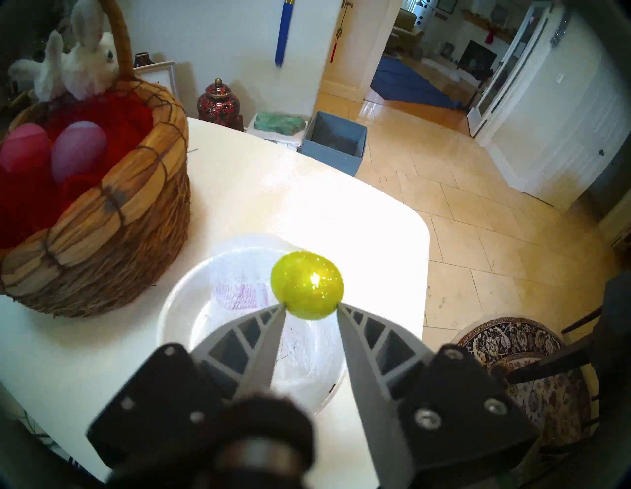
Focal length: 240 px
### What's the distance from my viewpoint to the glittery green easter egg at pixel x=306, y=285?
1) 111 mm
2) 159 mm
1

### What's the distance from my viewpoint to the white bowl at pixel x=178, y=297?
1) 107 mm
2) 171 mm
2

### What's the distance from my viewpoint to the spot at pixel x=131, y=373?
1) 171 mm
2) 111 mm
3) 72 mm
1

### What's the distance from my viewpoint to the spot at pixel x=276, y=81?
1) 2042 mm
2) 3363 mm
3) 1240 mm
3

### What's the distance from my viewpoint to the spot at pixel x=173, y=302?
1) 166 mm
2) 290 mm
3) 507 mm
1

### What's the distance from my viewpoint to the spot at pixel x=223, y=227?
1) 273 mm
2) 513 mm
1

